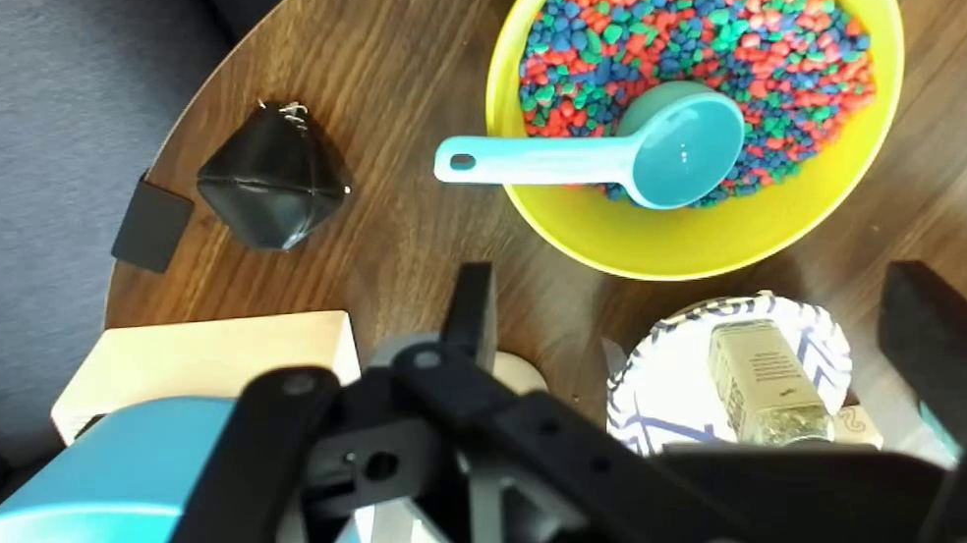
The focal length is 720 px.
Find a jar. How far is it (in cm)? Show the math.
Location: (758, 377)
Opposite edges: (724, 407), (802, 369)
Span in the image = √((802 - 724)² + (407 - 369)²) = 87 px
True span ≈ 4.8 cm
Depth = focal length × true span / span in the image = 720 × 4.8 / 87 = 39.7 cm
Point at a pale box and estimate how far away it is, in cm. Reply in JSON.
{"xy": [218, 352], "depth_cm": 38.1}
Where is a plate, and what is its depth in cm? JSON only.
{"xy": [660, 402], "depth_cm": 46.5}
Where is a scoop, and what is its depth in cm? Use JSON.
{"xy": [683, 146], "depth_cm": 33.1}
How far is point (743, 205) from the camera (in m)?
0.356
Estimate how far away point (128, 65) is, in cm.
102.7
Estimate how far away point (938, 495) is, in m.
0.085
